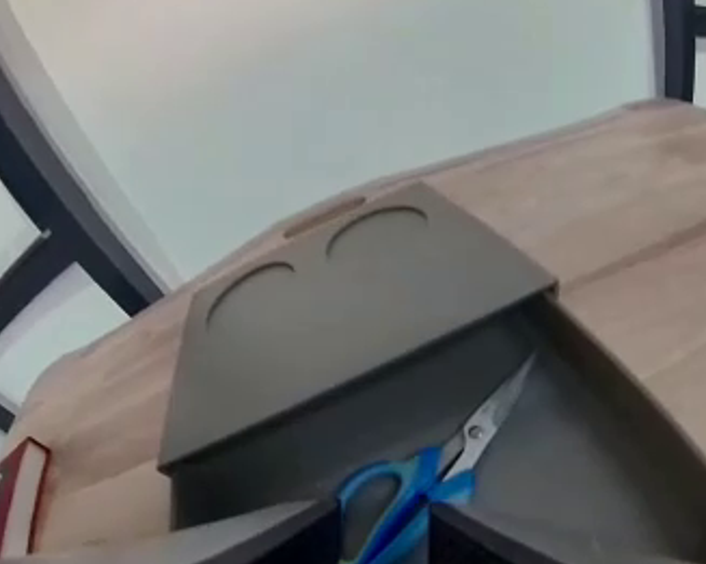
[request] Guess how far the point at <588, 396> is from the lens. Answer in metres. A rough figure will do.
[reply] 0.14 meters.
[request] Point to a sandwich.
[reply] Can't see any sandwich.
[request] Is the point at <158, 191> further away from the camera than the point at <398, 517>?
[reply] Yes.
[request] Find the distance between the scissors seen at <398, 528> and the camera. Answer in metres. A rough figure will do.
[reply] 0.12 meters.
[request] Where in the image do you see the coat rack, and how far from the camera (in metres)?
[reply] Not in frame.
